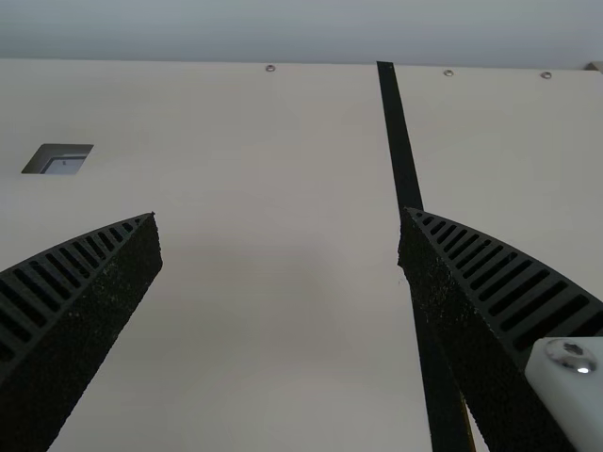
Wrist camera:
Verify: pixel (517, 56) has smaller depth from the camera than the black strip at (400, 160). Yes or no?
No

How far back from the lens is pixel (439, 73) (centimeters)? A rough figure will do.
Roughly 53 cm.

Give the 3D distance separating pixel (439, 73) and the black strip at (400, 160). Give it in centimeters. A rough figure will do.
Around 20 cm, point to point.

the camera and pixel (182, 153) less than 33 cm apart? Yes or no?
No

